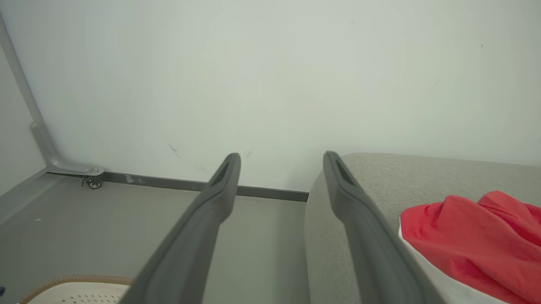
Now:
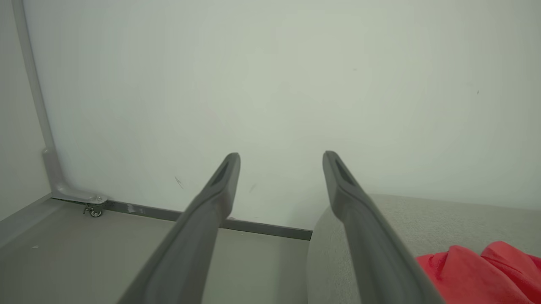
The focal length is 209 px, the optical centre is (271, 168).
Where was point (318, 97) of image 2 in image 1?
[315, 52]
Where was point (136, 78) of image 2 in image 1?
[117, 39]
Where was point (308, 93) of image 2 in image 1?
[304, 48]
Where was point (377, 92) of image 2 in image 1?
[377, 44]
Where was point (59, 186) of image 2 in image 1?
[53, 160]
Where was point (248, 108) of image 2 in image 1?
[240, 66]
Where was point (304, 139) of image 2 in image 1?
[301, 99]
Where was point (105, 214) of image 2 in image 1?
[104, 185]
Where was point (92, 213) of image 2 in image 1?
[90, 184]
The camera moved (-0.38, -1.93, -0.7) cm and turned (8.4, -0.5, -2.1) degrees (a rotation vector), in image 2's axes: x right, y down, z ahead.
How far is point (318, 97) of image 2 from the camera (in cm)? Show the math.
Same point in image 1: (315, 52)
Lens distortion: small
Without the rotation = (315, 52) rotated by (-8.4, 0.5, 2.1) degrees = (317, 91)
Disparity in y = 91 - 97 = -6 px, too small to triangulate
Depth: about 59.5 cm
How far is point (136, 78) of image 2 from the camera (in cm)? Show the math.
Same point in image 1: (117, 39)
Lens distortion: too large to triangulate
Depth: about 63.1 cm
